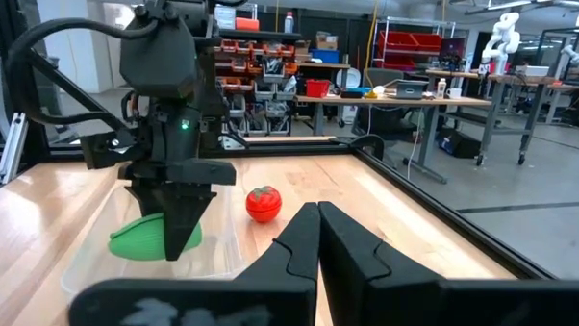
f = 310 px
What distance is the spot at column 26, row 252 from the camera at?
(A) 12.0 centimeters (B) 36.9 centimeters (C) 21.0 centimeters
(B)
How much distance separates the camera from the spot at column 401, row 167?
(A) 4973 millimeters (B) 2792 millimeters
(B)
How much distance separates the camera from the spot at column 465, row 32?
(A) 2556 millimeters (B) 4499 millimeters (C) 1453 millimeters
(B)
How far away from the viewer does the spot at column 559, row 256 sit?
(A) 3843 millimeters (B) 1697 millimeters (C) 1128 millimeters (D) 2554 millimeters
(B)
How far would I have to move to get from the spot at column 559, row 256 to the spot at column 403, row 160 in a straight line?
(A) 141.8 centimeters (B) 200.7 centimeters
(A)
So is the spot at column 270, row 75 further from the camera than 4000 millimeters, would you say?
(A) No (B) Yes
(A)
